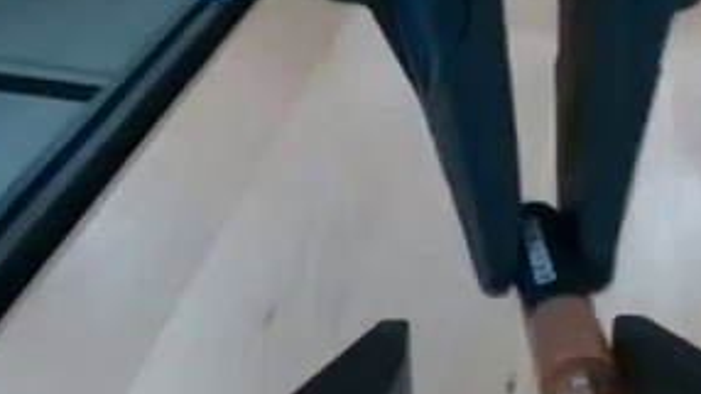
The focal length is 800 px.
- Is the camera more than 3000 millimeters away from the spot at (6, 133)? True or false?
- false
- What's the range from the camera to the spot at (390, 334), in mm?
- 98 millimeters
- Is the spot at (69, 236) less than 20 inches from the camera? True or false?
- true
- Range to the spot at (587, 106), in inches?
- 4.5 inches
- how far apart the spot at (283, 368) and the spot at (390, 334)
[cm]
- 12.4 centimeters
